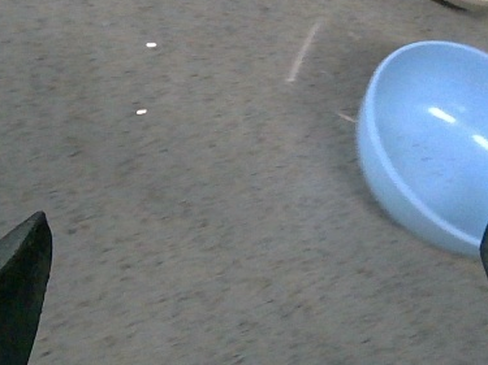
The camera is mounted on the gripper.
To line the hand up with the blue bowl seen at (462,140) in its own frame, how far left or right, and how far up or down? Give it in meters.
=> right by 0.159 meters and down by 0.116 meters
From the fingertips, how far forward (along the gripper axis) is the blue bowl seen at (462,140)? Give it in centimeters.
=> 21.9 centimeters
